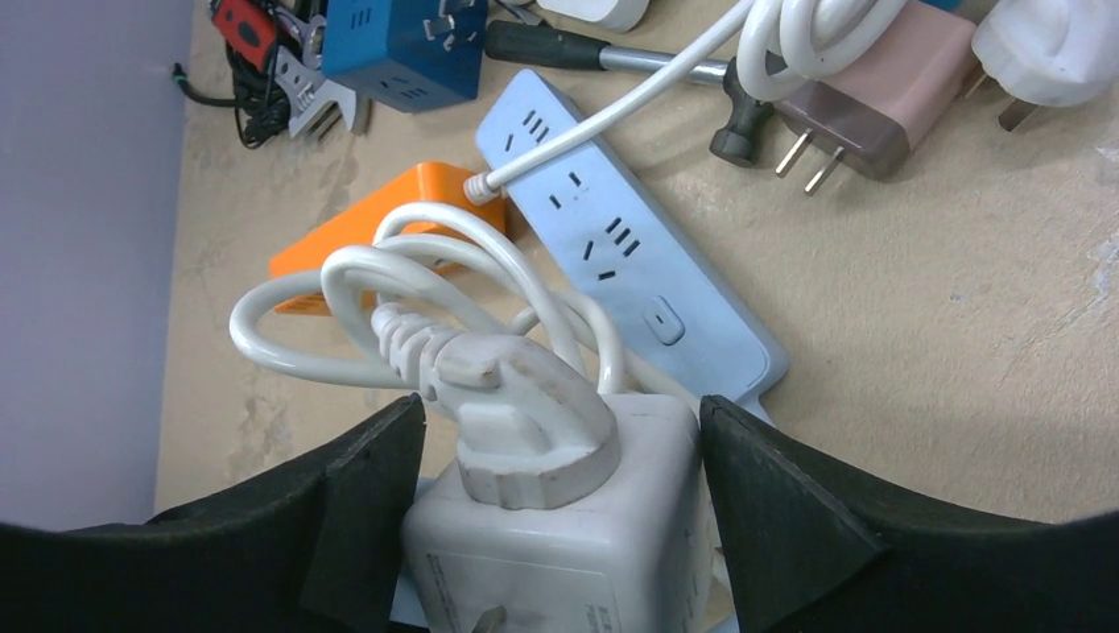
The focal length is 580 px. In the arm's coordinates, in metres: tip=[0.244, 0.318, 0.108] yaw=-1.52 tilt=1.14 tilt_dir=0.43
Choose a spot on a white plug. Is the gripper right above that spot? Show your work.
White plug: pixel (1047, 40)
Spot straight below the gripper: (714, 428)
Error right in the picture ≈ 0.111 m
Error up in the picture ≈ 0.092 m
Picture right, in the arm's axes = (cos(yaw), sin(yaw)) = (cos(-1.52), sin(-1.52)) = (0.051, -0.999)
Picture up, in the arm's axes = (-sin(yaw), cos(yaw)) = (0.999, 0.051)
Move = error right × picture right + error up × picture up = 0.111 × (0.051, -0.999) + 0.092 × (0.999, 0.051) = (0.098, -0.106) m
Target = tip + move = (0.244, 0.318) + (0.098, -0.106) = (0.342, 0.212) m
Length of the move = √(0.098² + (-0.106)²) = 0.144 m
Lined up (within 0.02 m)? 0.144 ≥ 0.02, so no
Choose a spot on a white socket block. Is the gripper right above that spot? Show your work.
White socket block: pixel (593, 566)
Spot straight below the gripper: (714, 428)
Error right in the picture ≈ 0.036 m (measured parallel to the ground, though from here the point appears left of the landing spot)
Error up in the picture ≈ -0.024 m
Picture right, in the arm's axes = (cos(yaw), sin(yaw)) = (cos(-1.52), sin(-1.52)) = (0.051, -0.999)
Picture up, in the arm's axes = (-sin(yaw), cos(yaw)) = (0.999, 0.051)
Move = error right × picture right + error up × picture up = 0.036 × (0.051, -0.999) + (-0.024) × (0.999, 0.051) = (-0.022, -0.037) m
Target = tip + move = (0.244, 0.318) + (-0.022, -0.037) = (0.222, 0.281) m
Length of the move = √((-0.022)² + (-0.037)²) = 0.043 m
Lined up (within 0.02 m)? 0.043 ≥ 0.02, so no
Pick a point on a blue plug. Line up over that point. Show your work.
Blue plug: pixel (401, 46)
Spot straight below the gripper: (714, 428)
Error right in the picture ≈ -0.117 m
Error up in the picture ≈ 0.179 m
Picture right, in the arm's axes = (cos(yaw), sin(yaw)) = (cos(-1.52), sin(-1.52)) = (0.051, -0.999)
Picture up, in the arm's axes = (-sin(yaw), cos(yaw)) = (0.999, 0.051)
Move = error right × picture right + error up × picture up = -0.117 × (0.051, -0.999) + 0.179 × (0.999, 0.051) = (0.173, 0.126) m
Target = tip + move = (0.244, 0.318) + (0.173, 0.126) = (0.417, 0.444) m
Length of the move = √(0.173² + 0.126²) = 0.214 m
Lined up already (within 0.02 m)? 0.214 ≥ 0.02, so no
